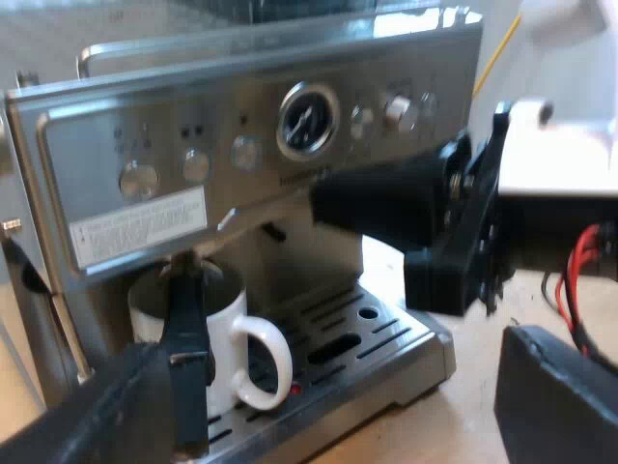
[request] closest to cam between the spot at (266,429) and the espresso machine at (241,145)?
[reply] The espresso machine at (241,145)
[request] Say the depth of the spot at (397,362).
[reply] 490 millimetres
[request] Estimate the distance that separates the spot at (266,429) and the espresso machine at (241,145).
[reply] 218 millimetres
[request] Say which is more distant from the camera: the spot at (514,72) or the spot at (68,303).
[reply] The spot at (514,72)
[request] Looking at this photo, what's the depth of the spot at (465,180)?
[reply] 233 millimetres
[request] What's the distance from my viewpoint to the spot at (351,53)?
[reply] 333 millimetres
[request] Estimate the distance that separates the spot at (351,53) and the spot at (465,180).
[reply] 136 millimetres
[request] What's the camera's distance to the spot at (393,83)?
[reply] 364 millimetres
